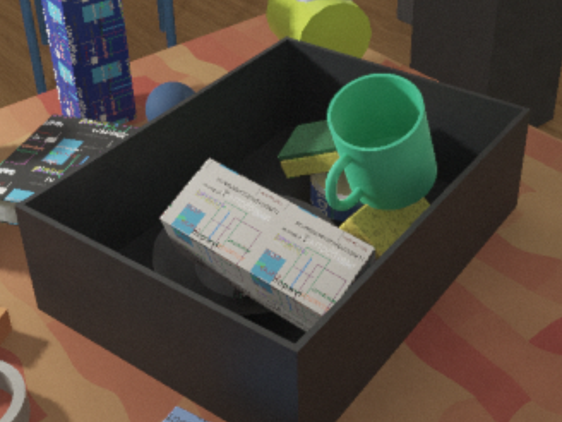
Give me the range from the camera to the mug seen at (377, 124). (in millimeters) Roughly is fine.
I'd say 862 millimetres.

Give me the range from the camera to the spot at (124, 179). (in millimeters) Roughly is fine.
I'd say 867 millimetres.

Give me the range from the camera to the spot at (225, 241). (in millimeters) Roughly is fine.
I'd say 756 millimetres.

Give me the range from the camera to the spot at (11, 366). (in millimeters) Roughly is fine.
I'd say 750 millimetres.

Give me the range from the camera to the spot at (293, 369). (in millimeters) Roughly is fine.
I'd say 635 millimetres.

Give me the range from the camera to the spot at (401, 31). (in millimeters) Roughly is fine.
I'd say 2825 millimetres.

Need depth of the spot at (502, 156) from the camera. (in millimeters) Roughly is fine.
854 millimetres, roughly.

